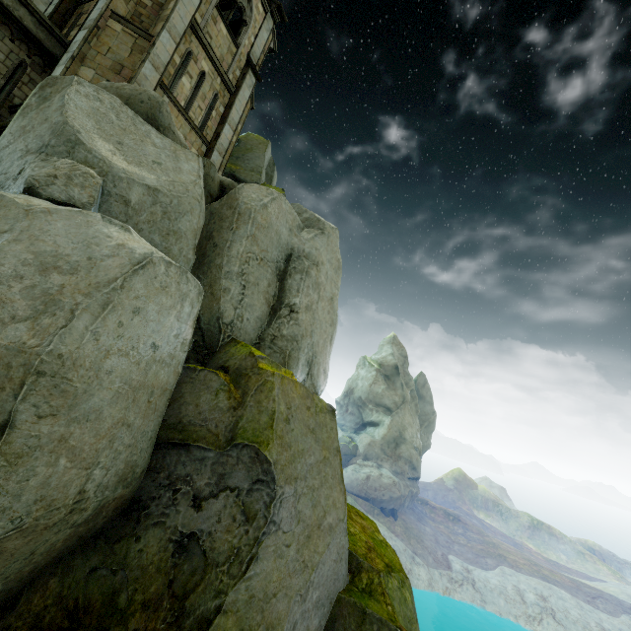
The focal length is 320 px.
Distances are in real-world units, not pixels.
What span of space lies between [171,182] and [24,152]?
10.0ft

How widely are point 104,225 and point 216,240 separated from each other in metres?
5.40

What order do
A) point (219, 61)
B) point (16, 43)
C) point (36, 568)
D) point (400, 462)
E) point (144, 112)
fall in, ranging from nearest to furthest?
point (36, 568)
point (144, 112)
point (16, 43)
point (219, 61)
point (400, 462)

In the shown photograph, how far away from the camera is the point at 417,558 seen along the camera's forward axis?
1489 inches

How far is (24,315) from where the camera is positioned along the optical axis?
4328 mm

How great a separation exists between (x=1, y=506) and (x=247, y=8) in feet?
74.3

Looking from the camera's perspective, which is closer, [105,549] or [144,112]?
[105,549]

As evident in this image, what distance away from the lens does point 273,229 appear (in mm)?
12234

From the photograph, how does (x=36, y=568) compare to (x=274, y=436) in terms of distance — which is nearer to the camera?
(x=36, y=568)

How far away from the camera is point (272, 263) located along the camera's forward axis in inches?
492

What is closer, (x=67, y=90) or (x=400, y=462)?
(x=67, y=90)

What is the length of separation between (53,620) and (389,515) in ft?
150

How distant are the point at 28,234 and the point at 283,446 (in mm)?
6346

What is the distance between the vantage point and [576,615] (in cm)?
3403

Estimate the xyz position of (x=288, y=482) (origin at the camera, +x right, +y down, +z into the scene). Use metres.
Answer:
(-0.62, 3.85, 7.26)

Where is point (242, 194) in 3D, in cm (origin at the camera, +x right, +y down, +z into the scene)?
(-263, -433, 1131)

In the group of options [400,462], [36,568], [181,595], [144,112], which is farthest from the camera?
[400,462]

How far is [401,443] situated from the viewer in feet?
168

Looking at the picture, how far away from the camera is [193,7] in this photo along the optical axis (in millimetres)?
13125

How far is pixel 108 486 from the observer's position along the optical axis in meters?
5.59

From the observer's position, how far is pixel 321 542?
7.57 metres

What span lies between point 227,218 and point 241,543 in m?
9.52

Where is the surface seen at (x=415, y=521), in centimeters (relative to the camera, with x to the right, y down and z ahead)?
(1403, 2881, 4422)
